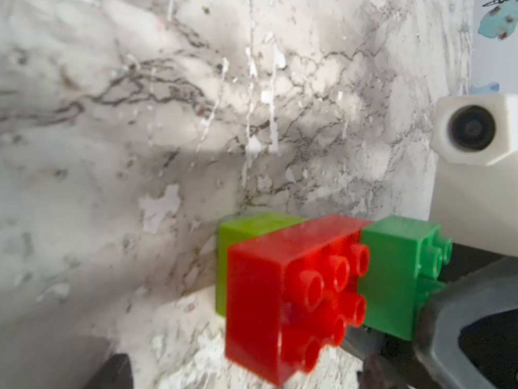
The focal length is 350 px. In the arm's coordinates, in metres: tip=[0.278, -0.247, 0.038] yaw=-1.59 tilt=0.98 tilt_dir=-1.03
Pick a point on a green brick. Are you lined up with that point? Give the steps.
Green brick: pixel (399, 274)
Going straight down, the gripper lands at: (178, 340)
Error right in the image ≈ 0.047 m
Error up in the image ≈ 0.019 m
Image right, in the arm's axes = (cos(yaw), sin(yaw)) = (cos(-1.59), sin(-1.59)) = (-0.019, -1.000)
Image up, in the arm's axes = (-sin(yaw), cos(yaw)) = (1.000, -0.019)
Move = error right * image right + error up * image up = 0.047 * (-0.019, -1.000) + 0.019 * (1.000, -0.019) = (0.018, -0.047) m
Target = tip + move = (0.278, -0.247) + (0.018, -0.047) = (0.296, -0.294) m
Length of the move = sqrt(0.018^2 + (-0.047)^2) = 0.050 m
Lined up (within 0.02 m)? 0.050 >= 0.02, so no
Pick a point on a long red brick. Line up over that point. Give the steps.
Long red brick: pixel (283, 300)
Going straight down, the gripper lands at: (178, 340)
Error right in the image ≈ 0.002 m
Error up in the image ≈ 0.020 m
Image right, in the arm's axes = (cos(yaw), sin(yaw)) = (cos(-1.59), sin(-1.59)) = (-0.019, -1.000)
Image up, in the arm's axes = (-sin(yaw), cos(yaw)) = (1.000, -0.019)
Move = error right * image right + error up * image up = 0.002 * (-0.019, -1.000) + 0.020 * (1.000, -0.019) = (0.020, -0.002) m
Target = tip + move = (0.278, -0.247) + (0.020, -0.002) = (0.298, -0.249) m
Length of the move = sqrt(0.020^2 + (-0.002)^2) = 0.02010 m
Lined up before the move (within 0.02 m)? 0.02010 >= 0.02, so no
